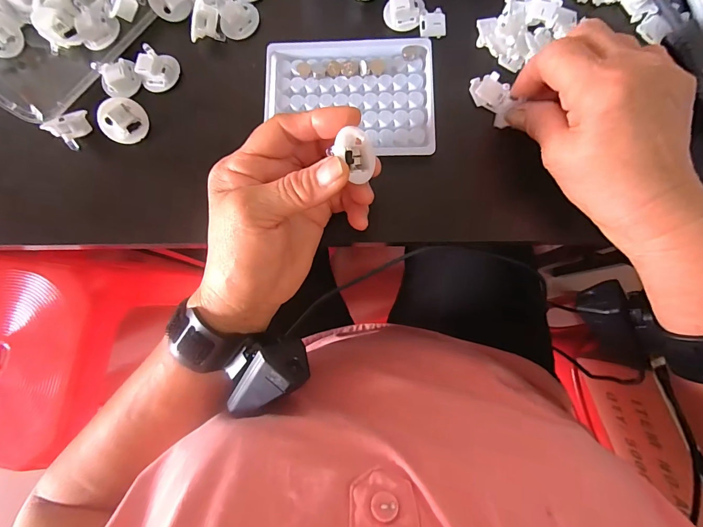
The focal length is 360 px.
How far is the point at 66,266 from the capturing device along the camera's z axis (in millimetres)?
602

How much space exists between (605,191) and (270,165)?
19.6 cm

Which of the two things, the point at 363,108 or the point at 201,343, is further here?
the point at 363,108

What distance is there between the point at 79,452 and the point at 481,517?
0.273 metres

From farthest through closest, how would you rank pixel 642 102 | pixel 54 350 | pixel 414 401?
pixel 54 350 → pixel 414 401 → pixel 642 102

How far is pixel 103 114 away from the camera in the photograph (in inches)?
10.70

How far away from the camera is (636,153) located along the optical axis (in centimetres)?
19.0

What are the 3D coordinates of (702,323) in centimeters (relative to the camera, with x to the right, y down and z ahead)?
(20.1, 3.4, 20.6)

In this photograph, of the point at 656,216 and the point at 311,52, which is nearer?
the point at 656,216

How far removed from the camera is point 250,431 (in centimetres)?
20.7

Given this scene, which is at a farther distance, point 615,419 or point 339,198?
point 615,419

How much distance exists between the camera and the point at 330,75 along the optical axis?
0.283 metres

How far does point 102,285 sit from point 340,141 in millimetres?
597

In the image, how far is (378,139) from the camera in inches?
10.81

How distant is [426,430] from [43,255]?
68.1 cm

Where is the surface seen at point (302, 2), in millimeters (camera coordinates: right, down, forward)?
(-45, -239, 327)

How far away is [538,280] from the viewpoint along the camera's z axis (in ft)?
1.382

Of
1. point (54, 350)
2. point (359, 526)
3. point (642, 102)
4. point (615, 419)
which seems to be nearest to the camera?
point (359, 526)

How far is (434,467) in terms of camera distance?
0.180 m

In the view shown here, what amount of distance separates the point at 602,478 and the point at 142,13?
45.5 centimetres

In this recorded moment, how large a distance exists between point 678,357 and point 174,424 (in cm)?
33.5

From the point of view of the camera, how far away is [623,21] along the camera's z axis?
0.284m

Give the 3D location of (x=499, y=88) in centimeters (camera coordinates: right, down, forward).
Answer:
(11.4, -13.5, 27.5)
